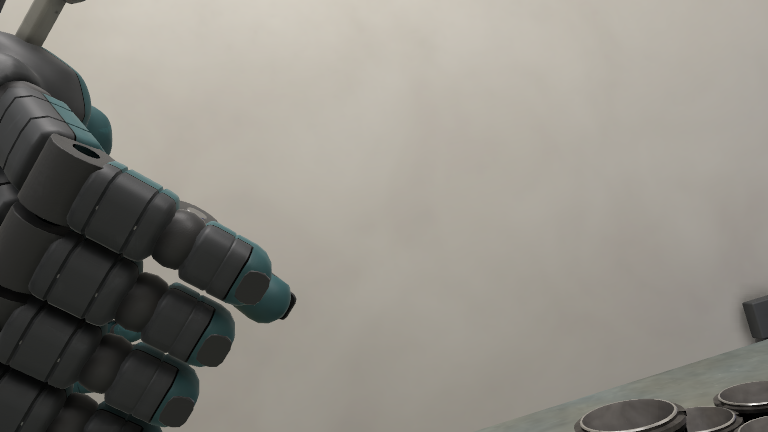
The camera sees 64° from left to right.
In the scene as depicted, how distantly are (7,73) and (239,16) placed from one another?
3.590 ft

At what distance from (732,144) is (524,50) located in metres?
0.520

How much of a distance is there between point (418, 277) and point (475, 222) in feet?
0.550

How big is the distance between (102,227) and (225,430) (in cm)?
107.8

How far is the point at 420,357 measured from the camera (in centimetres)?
125.3

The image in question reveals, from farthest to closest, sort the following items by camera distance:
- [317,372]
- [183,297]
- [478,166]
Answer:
[478,166], [317,372], [183,297]

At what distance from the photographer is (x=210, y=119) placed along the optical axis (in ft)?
4.092

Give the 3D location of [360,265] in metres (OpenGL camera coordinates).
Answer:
(-0.048, -0.101, -1.256)

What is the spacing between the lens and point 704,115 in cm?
139.1

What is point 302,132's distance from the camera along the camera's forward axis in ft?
4.163

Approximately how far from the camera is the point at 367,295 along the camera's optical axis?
4.107ft

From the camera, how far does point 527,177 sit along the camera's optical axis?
52.04 inches

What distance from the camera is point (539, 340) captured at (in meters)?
1.288

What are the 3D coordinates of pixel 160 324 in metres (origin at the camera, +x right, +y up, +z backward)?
(-0.082, -0.040, -0.226)

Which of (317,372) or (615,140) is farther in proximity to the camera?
(615,140)

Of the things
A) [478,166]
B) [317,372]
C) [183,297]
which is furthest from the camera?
[478,166]

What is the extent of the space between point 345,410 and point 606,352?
56.0cm

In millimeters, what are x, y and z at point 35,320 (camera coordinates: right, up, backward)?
(-123, -37, -219)

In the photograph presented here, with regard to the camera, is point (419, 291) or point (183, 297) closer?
point (183, 297)

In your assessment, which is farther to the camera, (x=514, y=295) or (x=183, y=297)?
(x=514, y=295)

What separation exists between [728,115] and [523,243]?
570mm

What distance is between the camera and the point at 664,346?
1323 mm

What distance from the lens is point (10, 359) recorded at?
22.1 cm
